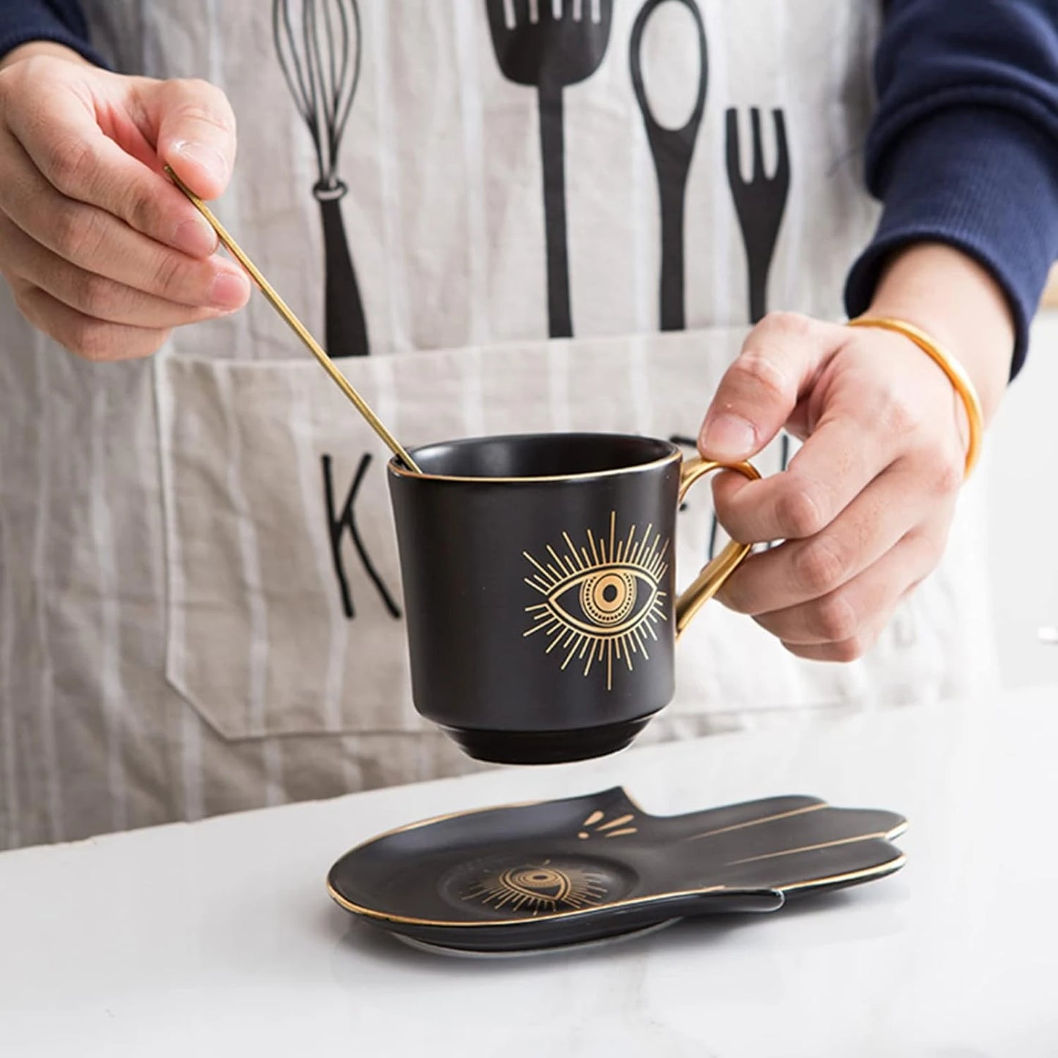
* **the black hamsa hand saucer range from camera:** 0.649 m
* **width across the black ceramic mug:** 0.082 m
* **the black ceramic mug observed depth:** 0.583 m
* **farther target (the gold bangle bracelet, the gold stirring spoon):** The gold bangle bracelet
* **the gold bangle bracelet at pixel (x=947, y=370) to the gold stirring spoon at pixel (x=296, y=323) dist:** 0.251 m
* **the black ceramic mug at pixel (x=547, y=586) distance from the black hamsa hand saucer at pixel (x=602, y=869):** 0.111 m
